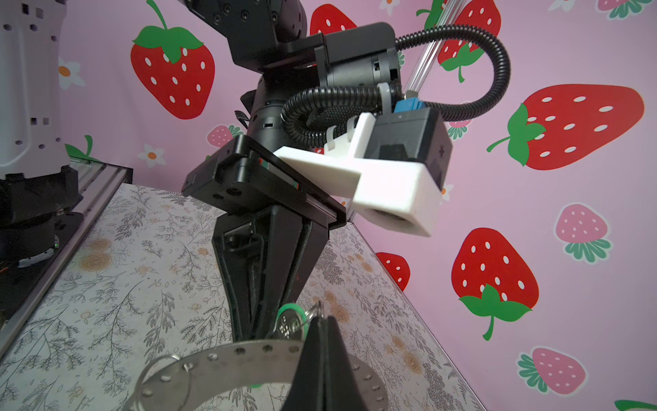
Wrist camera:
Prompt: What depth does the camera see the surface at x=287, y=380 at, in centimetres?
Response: 10.1 centimetres

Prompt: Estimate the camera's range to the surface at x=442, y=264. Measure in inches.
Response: 24.3 inches

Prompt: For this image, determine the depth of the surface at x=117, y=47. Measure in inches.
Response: 19.5 inches

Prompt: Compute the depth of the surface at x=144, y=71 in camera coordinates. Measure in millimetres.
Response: 530 millimetres

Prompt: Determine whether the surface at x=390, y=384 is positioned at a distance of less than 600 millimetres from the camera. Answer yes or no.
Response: yes

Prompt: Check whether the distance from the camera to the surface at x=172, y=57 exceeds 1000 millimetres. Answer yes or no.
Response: no

